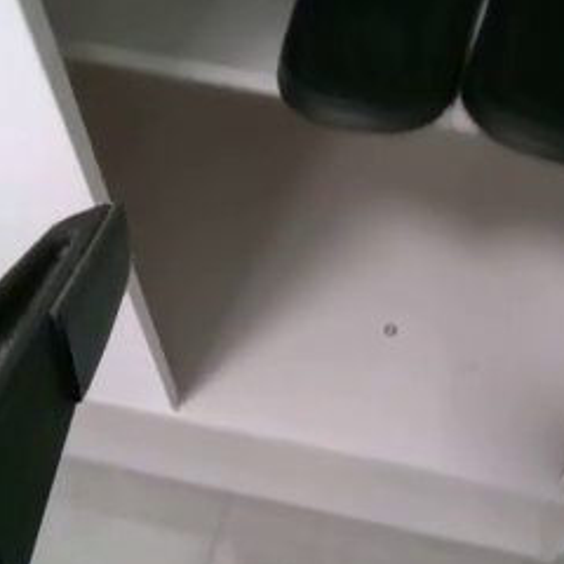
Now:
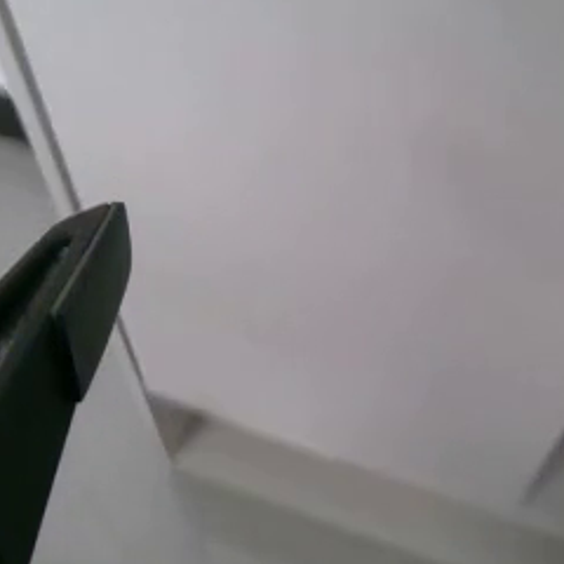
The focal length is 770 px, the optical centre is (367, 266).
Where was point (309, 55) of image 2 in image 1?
out of view
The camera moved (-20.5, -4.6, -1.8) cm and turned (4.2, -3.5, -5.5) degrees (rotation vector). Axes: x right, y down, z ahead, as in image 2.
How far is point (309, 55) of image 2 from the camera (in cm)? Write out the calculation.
Same point in image 1: out of view, so can't triangulate
Estimated depth ≈ 26.2 cm
